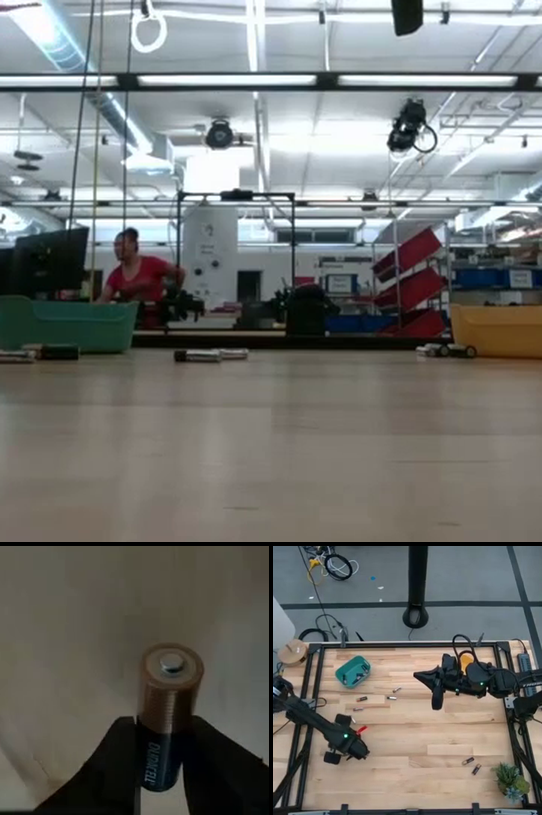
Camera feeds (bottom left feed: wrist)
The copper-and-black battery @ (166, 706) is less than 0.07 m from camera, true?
No
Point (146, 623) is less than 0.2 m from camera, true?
Yes
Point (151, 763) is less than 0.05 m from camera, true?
No
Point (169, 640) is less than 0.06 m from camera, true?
No
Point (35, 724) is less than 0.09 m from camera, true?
No
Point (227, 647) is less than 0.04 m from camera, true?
No
